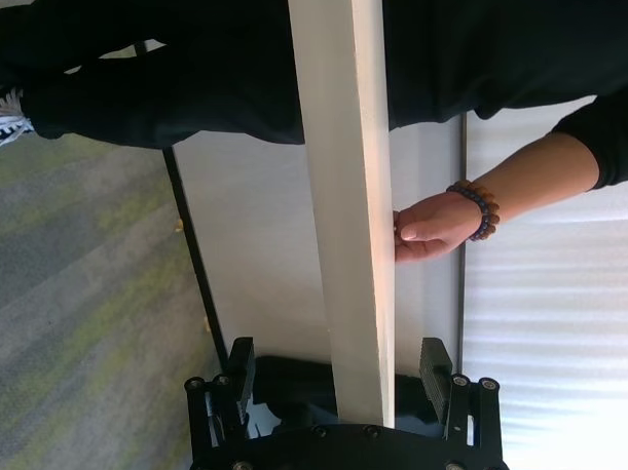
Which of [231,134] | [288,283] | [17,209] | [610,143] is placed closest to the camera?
[610,143]

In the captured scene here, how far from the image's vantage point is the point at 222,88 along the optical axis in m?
0.551

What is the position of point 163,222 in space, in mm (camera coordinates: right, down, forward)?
(-470, -40, 1263)

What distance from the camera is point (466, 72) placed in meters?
0.488

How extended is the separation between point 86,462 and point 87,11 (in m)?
0.963

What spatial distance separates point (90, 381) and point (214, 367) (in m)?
0.656

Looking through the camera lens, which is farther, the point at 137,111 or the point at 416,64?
the point at 137,111

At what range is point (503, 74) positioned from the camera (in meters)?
0.478

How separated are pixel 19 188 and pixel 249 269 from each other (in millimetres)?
753

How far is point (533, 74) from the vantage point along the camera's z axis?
473mm

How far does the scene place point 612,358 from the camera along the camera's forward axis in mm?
1403

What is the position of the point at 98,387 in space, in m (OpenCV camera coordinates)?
(-0.534, 0.377, 0.985)

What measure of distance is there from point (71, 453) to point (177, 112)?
32.40 inches

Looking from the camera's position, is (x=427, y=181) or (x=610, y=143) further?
(x=427, y=181)

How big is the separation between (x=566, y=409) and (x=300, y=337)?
41.21 inches

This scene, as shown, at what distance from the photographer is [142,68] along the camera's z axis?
60.7 cm

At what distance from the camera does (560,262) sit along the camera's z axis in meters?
1.302

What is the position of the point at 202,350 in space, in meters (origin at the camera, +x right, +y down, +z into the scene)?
(-0.412, 0.429, 1.491)

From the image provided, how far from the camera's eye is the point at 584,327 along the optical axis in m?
1.376

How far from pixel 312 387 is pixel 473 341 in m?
0.605

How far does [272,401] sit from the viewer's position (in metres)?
1.479

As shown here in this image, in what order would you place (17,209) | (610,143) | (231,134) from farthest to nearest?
(231,134) → (17,209) → (610,143)

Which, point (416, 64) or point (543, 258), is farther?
point (543, 258)
